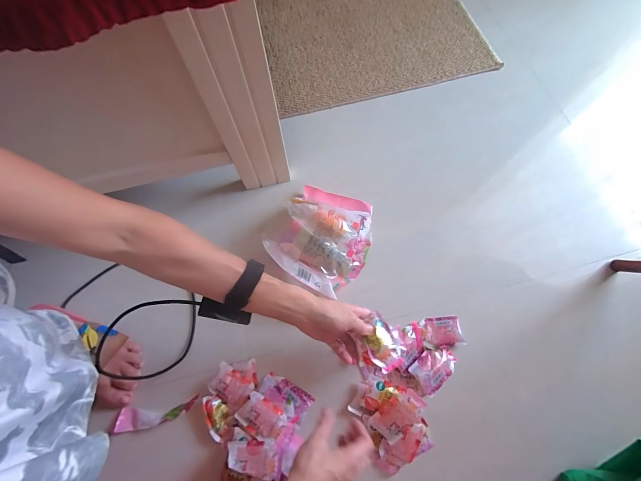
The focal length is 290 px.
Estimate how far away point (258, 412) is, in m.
0.442
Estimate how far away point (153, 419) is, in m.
0.464
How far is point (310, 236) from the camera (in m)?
0.506
